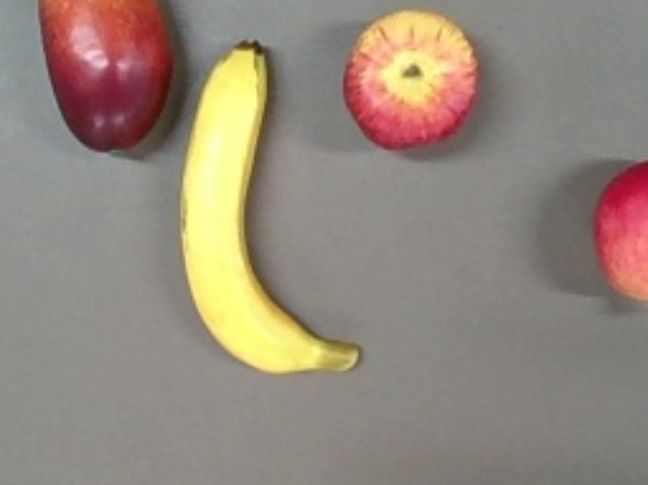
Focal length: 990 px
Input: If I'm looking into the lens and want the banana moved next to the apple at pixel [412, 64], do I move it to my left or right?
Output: left
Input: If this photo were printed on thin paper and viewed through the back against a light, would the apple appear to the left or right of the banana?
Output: left
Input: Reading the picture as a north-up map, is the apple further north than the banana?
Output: yes
